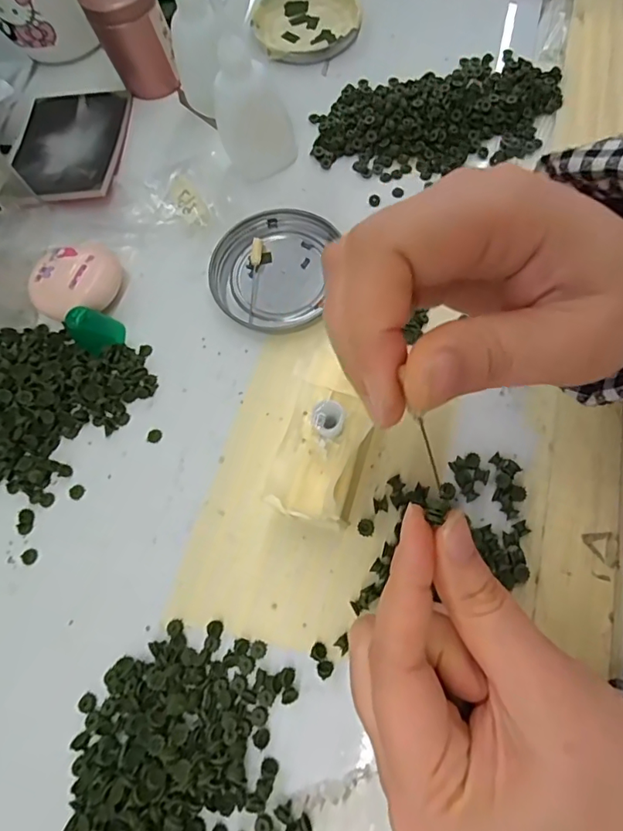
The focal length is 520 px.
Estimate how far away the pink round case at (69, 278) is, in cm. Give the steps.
Endpoints: (27, 282), (124, 281)
Real span ≈ 5.4 cm
Span in pixels = sqrt((124 - 27)^2 + (282 - 281)^2) = 97 px
Distance = focal length * real span / span in pixels = 520 * 5.4 / 97 = 28.9 cm
